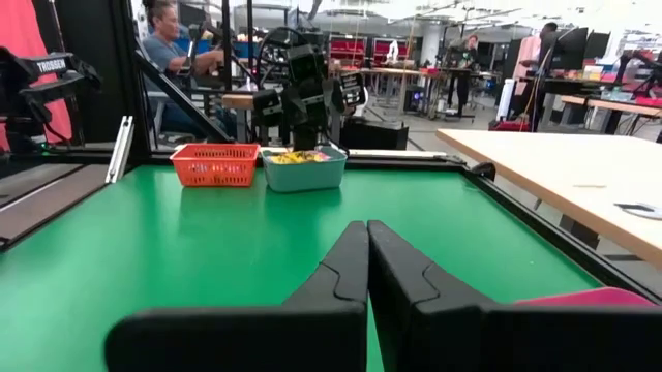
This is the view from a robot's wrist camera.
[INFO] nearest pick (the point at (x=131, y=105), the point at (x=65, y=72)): the point at (x=131, y=105)
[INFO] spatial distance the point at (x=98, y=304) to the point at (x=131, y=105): 58.6 cm
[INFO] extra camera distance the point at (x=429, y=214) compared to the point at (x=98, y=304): 25.1 cm
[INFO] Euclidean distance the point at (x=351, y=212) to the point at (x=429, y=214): 13.8 cm
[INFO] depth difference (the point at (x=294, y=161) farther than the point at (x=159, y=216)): 11.1 cm
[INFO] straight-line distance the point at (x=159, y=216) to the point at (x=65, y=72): 80.3 cm
